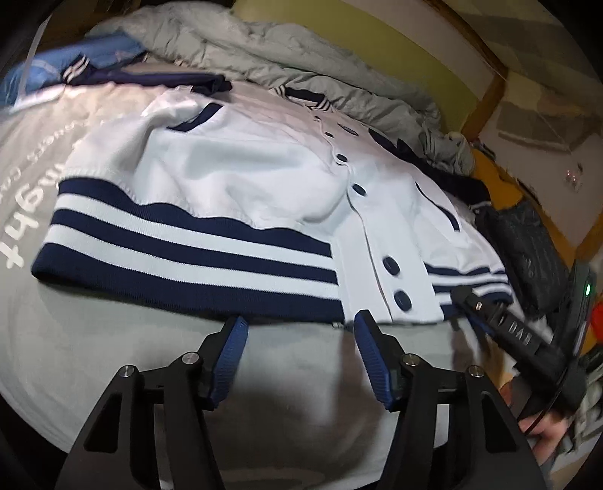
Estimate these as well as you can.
- How far is pixel (130, 260) from me, looking through this camera?
- Roughly 9.0 cm from the viewpoint.
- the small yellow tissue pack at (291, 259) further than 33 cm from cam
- The camera can't see the small yellow tissue pack from here.
- Find the rumpled grey duvet and give the pixel.
- (283, 56)
- Of pixel (125, 161) and pixel (363, 130), which has the smaller depth?
- Pixel (125, 161).
